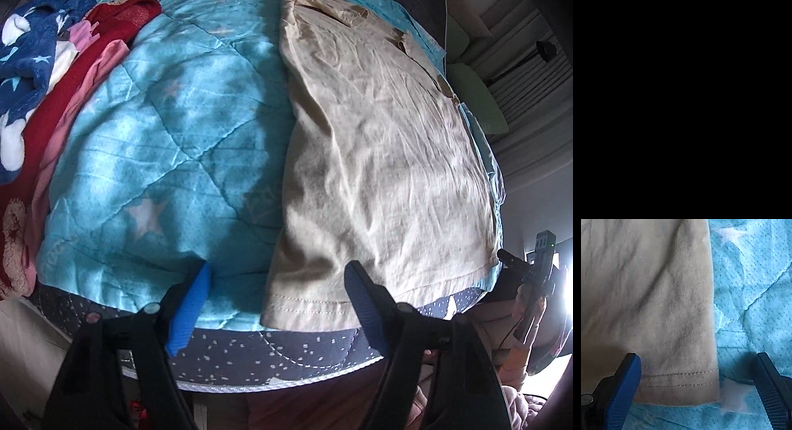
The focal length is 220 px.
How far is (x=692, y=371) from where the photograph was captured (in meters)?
0.116

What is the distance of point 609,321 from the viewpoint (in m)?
0.144

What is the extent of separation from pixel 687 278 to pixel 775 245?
0.193 feet

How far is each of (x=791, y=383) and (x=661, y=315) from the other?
7.9 cm

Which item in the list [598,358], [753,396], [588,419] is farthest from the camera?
[598,358]

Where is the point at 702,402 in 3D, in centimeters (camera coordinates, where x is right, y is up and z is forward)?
(0.9, -4.3, 11.5)

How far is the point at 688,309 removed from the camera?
4.72 inches

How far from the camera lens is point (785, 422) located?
6.9 centimetres

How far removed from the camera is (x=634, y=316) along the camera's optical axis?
13.5 cm

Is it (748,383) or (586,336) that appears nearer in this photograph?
(748,383)

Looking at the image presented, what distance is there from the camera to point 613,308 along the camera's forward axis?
14.5 centimetres

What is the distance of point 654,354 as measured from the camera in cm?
12.6

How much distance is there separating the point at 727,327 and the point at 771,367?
3.6 centimetres

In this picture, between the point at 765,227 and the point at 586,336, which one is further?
the point at 586,336

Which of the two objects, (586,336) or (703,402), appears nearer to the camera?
(703,402)

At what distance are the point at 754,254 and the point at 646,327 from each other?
7.9 cm

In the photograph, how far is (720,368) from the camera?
0.385ft

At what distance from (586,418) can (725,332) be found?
83mm

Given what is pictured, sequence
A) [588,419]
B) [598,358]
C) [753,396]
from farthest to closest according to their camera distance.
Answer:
[598,358] → [753,396] → [588,419]

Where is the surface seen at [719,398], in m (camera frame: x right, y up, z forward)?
(0.018, -0.041, 0.114)

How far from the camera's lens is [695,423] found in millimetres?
118

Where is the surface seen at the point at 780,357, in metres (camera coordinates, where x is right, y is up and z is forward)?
(0.050, -0.018, 0.109)
